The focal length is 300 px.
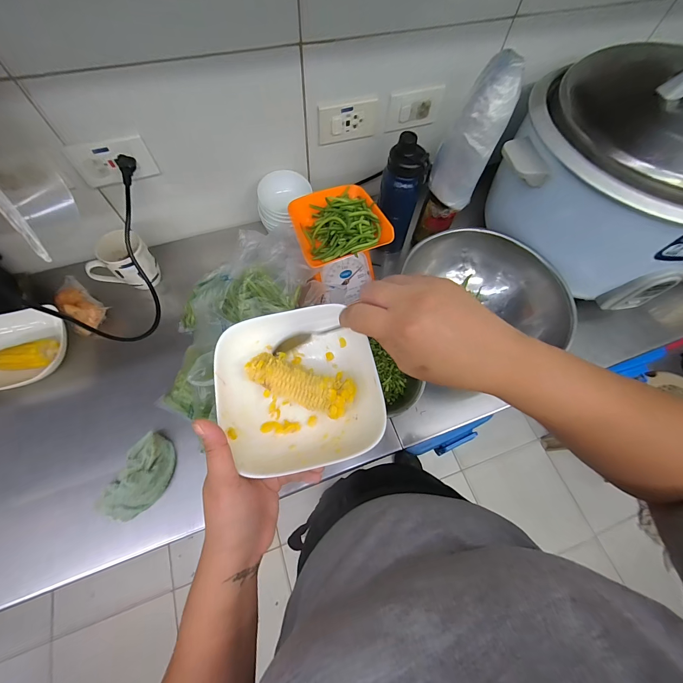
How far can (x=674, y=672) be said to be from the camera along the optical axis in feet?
0.449

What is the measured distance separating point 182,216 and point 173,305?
0.230m

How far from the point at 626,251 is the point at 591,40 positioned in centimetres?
59.3

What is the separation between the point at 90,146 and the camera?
1.624ft

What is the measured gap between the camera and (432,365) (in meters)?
0.205

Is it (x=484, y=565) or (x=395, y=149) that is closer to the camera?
(x=484, y=565)

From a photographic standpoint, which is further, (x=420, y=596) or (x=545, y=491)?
(x=545, y=491)

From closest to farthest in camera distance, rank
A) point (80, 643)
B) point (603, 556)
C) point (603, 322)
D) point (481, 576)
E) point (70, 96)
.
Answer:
point (481, 576), point (70, 96), point (603, 322), point (80, 643), point (603, 556)

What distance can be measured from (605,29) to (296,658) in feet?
3.997

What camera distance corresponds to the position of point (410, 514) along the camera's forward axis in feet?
1.041

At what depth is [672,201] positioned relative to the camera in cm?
43.5

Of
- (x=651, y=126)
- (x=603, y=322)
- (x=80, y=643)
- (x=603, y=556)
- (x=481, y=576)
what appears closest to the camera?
(x=481, y=576)

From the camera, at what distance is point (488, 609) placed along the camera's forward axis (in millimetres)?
181

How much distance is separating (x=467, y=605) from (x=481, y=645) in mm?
20

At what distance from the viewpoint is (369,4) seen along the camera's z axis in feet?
2.245

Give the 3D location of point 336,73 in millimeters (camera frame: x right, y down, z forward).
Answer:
(-13, -676, 767)

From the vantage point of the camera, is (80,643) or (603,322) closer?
(603,322)

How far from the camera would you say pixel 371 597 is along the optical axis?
0.707 ft

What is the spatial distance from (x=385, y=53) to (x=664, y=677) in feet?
3.303

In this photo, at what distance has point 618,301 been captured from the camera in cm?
60.6

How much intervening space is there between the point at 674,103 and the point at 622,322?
1.313 feet

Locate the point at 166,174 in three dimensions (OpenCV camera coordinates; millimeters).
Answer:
(-401, -381, 695)

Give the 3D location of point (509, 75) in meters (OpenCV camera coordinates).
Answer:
(0.230, -0.365, 0.417)
